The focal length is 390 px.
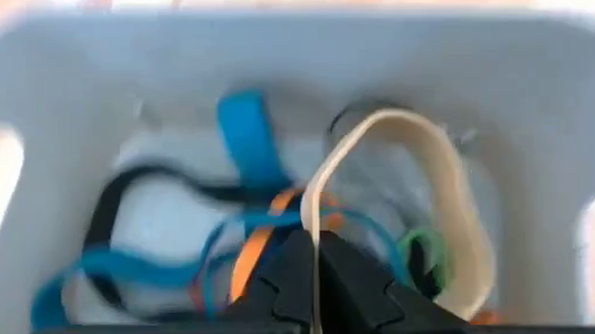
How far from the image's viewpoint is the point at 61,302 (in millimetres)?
150

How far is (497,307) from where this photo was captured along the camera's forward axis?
0.144 m

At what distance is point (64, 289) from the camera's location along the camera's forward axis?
0.156 m

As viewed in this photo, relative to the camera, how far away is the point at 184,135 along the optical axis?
0.604 ft

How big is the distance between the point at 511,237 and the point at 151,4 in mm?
221

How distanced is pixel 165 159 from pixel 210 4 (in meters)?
0.097

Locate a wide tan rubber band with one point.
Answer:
(449, 178)

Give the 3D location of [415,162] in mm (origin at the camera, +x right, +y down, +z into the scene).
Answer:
(47, -2, 156)

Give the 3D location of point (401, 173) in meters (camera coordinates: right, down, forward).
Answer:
(0.042, 0.003, 0.160)

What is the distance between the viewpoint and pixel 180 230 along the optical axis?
6.71 inches

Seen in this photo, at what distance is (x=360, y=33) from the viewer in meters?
0.116

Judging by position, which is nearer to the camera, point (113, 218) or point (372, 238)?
point (372, 238)

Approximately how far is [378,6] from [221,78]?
10.5 centimetres

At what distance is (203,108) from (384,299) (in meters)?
0.122

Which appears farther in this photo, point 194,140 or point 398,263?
point 194,140

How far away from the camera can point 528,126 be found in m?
0.129

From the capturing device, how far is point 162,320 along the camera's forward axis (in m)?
0.151
